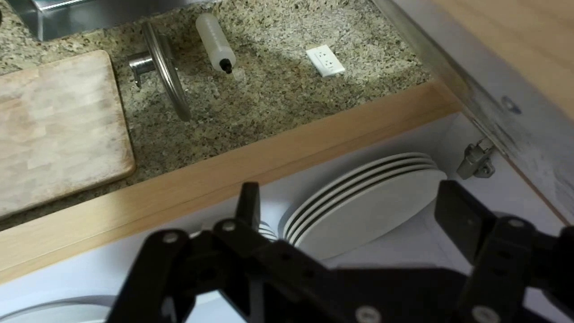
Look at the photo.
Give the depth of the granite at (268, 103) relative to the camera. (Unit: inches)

32.5 in

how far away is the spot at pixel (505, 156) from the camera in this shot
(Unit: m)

0.410 m

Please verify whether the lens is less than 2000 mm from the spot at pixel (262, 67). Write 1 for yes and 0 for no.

1

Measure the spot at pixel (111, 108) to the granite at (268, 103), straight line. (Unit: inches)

14.3 in

